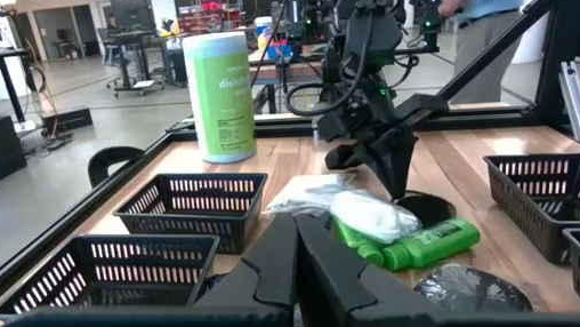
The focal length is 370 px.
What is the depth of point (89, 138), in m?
3.957
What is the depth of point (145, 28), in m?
4.509
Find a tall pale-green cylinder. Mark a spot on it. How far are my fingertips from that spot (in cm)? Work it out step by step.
Where the fingertips would meet: pixel (293, 238), depth: about 11.0 cm
Tall pale-green cylinder: pixel (215, 52), depth: about 59.5 cm
Forward = object depth - fingertip depth = 59.5 - 11.0 = 48.5 cm
Right of the fingertips: about -8.1 cm
Down from the fingertips: about -21.5 cm
Distance = sqrt(forward^2 + right^2 + down^2) = sqrt(48.5^2 + (-8.1)^2 + (-21.5)^2) = 53.7 cm
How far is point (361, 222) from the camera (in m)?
0.370
